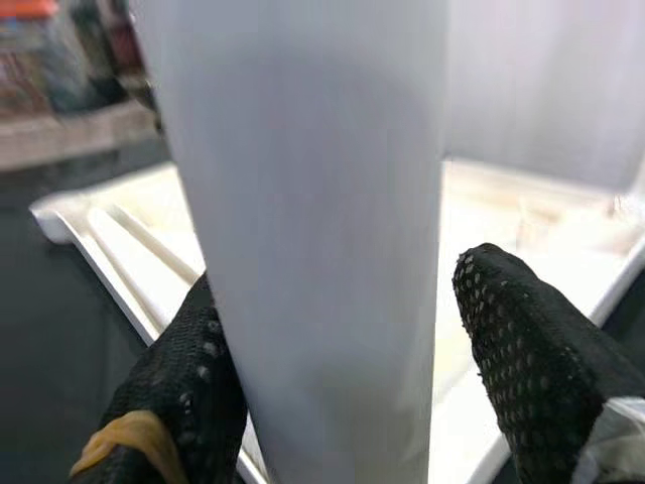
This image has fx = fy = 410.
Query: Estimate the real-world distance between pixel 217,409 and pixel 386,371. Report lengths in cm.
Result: About 2.7 cm
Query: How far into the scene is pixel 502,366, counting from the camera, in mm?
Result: About 73 mm
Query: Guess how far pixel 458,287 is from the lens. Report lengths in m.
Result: About 0.094 m
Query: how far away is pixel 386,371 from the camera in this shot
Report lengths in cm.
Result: About 6.2 cm
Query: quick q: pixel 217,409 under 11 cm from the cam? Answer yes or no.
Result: Yes
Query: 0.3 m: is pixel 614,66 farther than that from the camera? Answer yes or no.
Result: Yes
